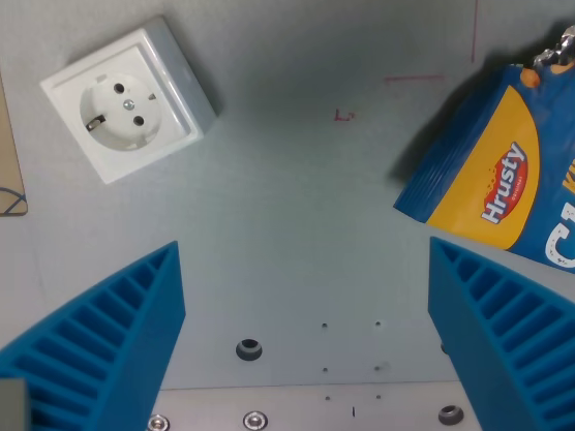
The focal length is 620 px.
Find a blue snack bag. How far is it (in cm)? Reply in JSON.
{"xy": [521, 177], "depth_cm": 34.9}
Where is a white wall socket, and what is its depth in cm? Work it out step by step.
Position in the image: (131, 102)
Opposite edges: (74, 135), (191, 71)
Size in pixels = √((191 − 74)² + (135 − 71)²) = 133 px
Real size ≈ 7.0 cm
Distance from the camera = focal length × real size ÷ size in pixels = 620 × 7.0 ÷ 133 = 32.6 cm
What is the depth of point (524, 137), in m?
0.342
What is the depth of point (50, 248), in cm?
39.9
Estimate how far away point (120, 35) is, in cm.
34.8
